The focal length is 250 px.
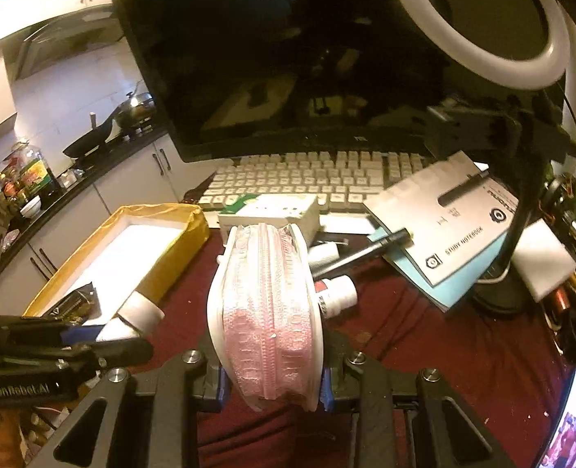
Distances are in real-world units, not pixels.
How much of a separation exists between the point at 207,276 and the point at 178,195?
112.7 centimetres

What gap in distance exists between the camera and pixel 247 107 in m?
0.366

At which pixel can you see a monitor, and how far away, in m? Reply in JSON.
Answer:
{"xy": [295, 64], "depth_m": 0.304}

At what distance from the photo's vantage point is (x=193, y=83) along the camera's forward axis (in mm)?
347

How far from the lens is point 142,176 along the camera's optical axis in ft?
3.367

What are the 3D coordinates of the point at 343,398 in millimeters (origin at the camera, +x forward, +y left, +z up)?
(63, -18, -50)

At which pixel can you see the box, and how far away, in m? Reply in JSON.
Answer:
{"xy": [177, 248], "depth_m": 0.284}

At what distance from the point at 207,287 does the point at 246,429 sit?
16.6cm

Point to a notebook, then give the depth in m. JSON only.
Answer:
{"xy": [451, 228], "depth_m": 0.233}

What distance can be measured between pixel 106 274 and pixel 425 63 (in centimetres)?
57.9

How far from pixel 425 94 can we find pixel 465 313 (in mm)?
305

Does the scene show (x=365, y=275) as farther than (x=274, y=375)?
Yes

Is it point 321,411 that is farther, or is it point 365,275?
point 365,275

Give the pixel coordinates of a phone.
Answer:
[565, 424]

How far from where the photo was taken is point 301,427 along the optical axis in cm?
14.4

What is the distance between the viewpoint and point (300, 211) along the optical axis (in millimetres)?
256

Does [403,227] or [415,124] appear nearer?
[403,227]

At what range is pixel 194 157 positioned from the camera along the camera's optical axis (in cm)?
46.7

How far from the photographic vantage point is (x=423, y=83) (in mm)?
283

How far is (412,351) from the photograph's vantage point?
6.87 inches

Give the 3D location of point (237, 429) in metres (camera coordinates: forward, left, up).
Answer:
(0.147, 0.036, -0.150)

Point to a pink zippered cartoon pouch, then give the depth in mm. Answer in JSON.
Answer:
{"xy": [267, 310], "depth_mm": 78}
